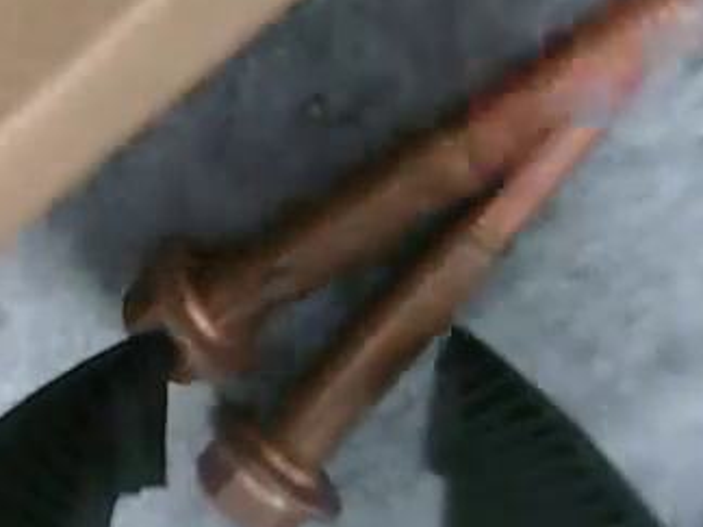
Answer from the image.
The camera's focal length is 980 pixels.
**Question:** Tell me the distance between the camera and point column 315, row 215.
[A] 236 millimetres
[B] 469 millimetres
[C] 60 millimetres
[D] 118 millimetres
**Answer:** [D]

**Question:** Under 60 millimetres from the camera, point column 3, row 29?
[A] Yes
[B] No
**Answer:** [B]

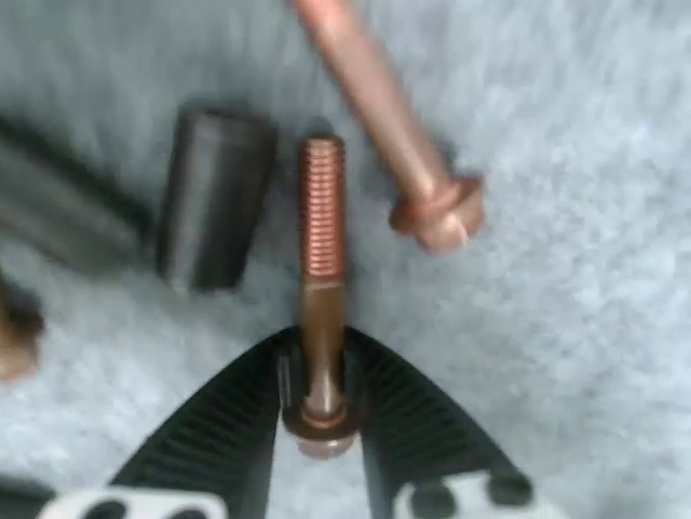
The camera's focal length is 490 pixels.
**Question:** Tell me the distance between the camera and the copper-coloured flanged bolt at column 321, row 249.
[A] 54 millimetres
[B] 28 millimetres
[C] 102 millimetres
**Answer:** [C]

**Question:** Under 200 millimetres from the camera, point column 620, row 324?
[A] No
[B] Yes
**Answer:** [B]

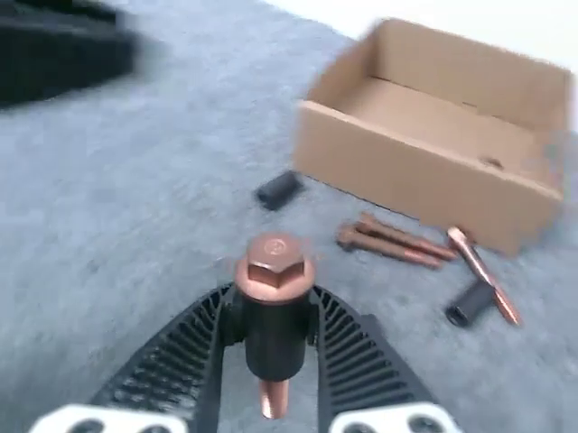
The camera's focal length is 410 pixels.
**Question:** Tell me the distance between the camera and the sleeved bolt at column 273, row 263.
[A] 109 millimetres
[B] 61 millimetres
**Answer:** [A]

**Question:** Under 100 millimetres from the camera, point column 249, row 380?
[A] Yes
[B] No
**Answer:** [B]

